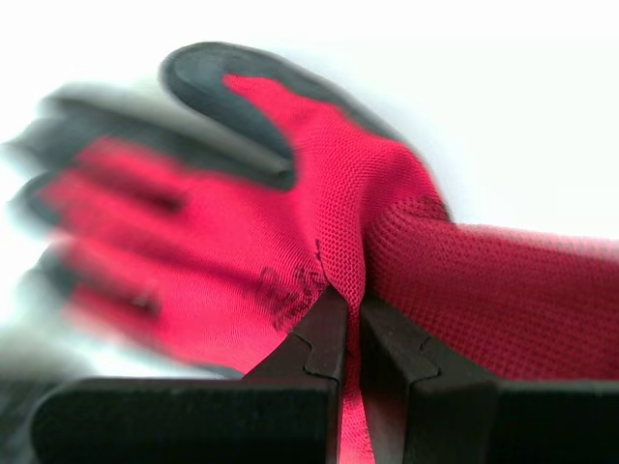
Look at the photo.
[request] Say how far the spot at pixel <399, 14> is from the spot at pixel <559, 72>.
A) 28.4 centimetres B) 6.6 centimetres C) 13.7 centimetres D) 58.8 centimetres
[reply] B
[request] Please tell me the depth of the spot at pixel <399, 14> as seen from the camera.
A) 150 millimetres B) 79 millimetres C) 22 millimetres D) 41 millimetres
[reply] A
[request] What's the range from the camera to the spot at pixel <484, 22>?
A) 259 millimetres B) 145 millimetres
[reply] B
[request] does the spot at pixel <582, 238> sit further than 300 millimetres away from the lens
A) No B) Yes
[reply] A
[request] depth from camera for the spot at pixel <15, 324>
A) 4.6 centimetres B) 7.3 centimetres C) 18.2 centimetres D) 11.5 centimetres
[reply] C
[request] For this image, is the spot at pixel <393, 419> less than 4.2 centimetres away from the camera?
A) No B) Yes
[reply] A
